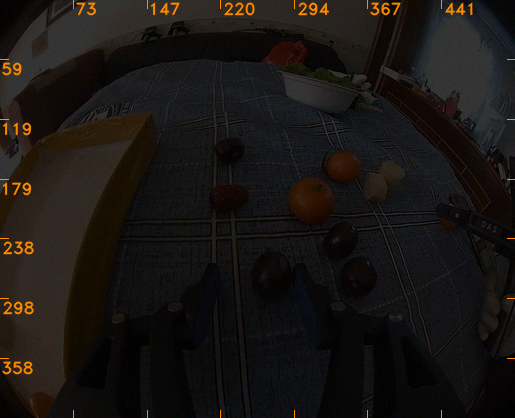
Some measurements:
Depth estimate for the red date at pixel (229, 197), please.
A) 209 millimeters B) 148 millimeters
B) 148 millimeters
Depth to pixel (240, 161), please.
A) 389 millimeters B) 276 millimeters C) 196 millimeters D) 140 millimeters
C) 196 millimeters
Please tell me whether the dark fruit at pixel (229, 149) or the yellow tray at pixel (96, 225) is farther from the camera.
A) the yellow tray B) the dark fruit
B) the dark fruit
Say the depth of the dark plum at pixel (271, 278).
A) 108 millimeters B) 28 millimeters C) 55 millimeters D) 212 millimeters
A) 108 millimeters
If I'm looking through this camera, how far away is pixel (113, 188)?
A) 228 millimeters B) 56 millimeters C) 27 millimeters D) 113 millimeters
D) 113 millimeters
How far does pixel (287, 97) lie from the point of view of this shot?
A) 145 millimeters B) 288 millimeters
B) 288 millimeters
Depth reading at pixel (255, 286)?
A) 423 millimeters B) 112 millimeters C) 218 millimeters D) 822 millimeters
B) 112 millimeters
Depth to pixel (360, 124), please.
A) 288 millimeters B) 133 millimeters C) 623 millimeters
A) 288 millimeters
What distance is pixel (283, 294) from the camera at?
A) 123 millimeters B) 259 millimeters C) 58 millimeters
A) 123 millimeters
